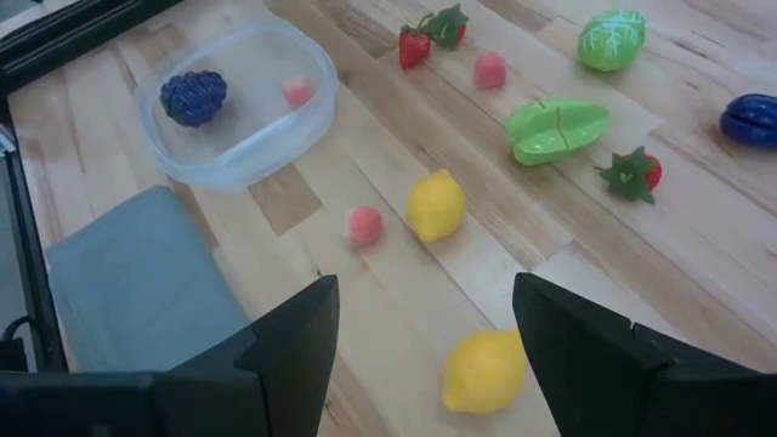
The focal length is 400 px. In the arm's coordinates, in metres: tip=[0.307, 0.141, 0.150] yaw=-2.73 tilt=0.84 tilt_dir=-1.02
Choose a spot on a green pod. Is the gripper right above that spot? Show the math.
Green pod: at (554, 126)
Where the gripper would land: (444, 359)
Error right in the picture ≈ 0.090 m
Error up in the picture ≈ 0.159 m
Picture right, in the arm's axes = (cos(yaw), sin(yaw)) = (cos(-2.73), sin(-2.73)) = (-0.916, -0.400)
Picture up, in the arm's axes = (-sin(yaw), cos(yaw)) = (0.400, -0.916)
Move = error right · picture right + error up · picture up = 0.090 · (-0.916, -0.400) + 0.159 · (0.400, -0.916) = (-0.019, -0.182) m
New position = tip + move = (0.307, 0.141) + (-0.019, -0.182) = (0.288, -0.041) m
Length of the move = √((-0.019)² + (-0.182)²) = 0.183 m
Lined up (within 0.02 m)? 0.183 ≥ 0.02, so no
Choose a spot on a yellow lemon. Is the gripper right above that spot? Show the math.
Yellow lemon: at (435, 199)
Where the gripper would land: (444, 359)
Error right in the picture ≈ 0.000 m
Error up in the picture ≈ 0.104 m
Picture right, in the arm's axes = (cos(yaw), sin(yaw)) = (cos(-2.73), sin(-2.73)) = (-0.916, -0.400)
Picture up, in the arm's axes = (-sin(yaw), cos(yaw)) = (0.400, -0.916)
Move = error right · picture right + error up · picture up = 0.000 · (-0.916, -0.400) + 0.104 · (0.400, -0.916) = (0.042, -0.095) m
New position = tip + move = (0.307, 0.141) + (0.042, -0.095) = (0.349, 0.046) m
Length of the move = √(0.042² + (-0.095)²) = 0.104 m
Lined up (within 0.02 m)? 0.104 ≥ 0.02, so no
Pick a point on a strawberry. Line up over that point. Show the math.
Strawberry: at (633, 176)
Where the gripper would land: (444, 359)
Error right in the picture ≈ 0.137 m
Error up in the picture ≈ 0.117 m
Picture right, in the arm's axes = (cos(yaw), sin(yaw)) = (cos(-2.73), sin(-2.73)) = (-0.916, -0.400)
Picture up, in the arm's axes = (-sin(yaw), cos(yaw)) = (0.400, -0.916)
Move = error right · picture right + error up · picture up = 0.137 · (-0.916, -0.400) + 0.117 · (0.400, -0.916) = (-0.079, -0.162) m
New position = tip + move = (0.307, 0.141) + (-0.079, -0.162) = (0.228, -0.021) m
Length of the move = √((-0.079)² + (-0.162)²) = 0.180 m
Already lined up (within 0.02 m)? 0.180 ≥ 0.02, so no
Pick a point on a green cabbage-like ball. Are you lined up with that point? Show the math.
Green cabbage-like ball: at (611, 40)
Where the gripper would land: (444, 359)
Error right in the picture ≈ 0.150 m
Error up in the picture ≈ 0.241 m
Picture right, in the arm's axes = (cos(yaw), sin(yaw)) = (cos(-2.73), sin(-2.73)) = (-0.916, -0.400)
Picture up, in the arm's axes = (-sin(yaw), cos(yaw)) = (0.400, -0.916)
Move = error right · picture right + error up · picture up = 0.150 · (-0.916, -0.400) + 0.241 · (0.400, -0.916) = (-0.041, -0.281) m
New position = tip + move = (0.307, 0.141) + (-0.041, -0.281) = (0.266, -0.140) m
Length of the move = √((-0.041)² + (-0.281)²) = 0.284 m
Lined up (within 0.02 m)? 0.284 ≥ 0.02, so no
